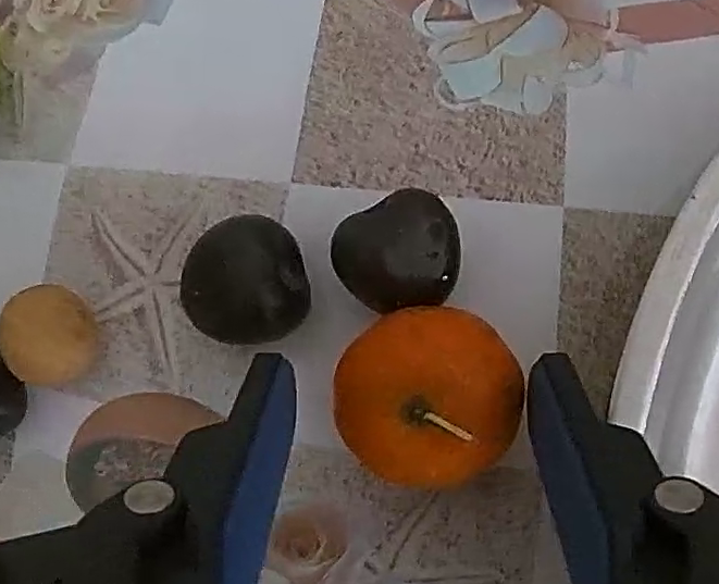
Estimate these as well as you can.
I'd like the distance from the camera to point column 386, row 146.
160 mm
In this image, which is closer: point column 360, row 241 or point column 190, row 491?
point column 190, row 491
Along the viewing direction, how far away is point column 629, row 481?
85 mm
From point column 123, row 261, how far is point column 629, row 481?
130 mm
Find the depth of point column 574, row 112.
154 mm
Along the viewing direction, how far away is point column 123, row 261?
165 mm
